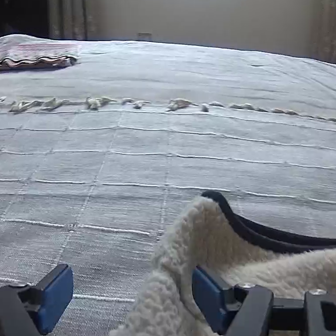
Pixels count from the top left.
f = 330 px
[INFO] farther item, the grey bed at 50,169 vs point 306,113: point 306,113
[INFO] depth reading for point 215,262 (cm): 20
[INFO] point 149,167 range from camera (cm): 35
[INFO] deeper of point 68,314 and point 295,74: point 295,74
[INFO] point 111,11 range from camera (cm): 193
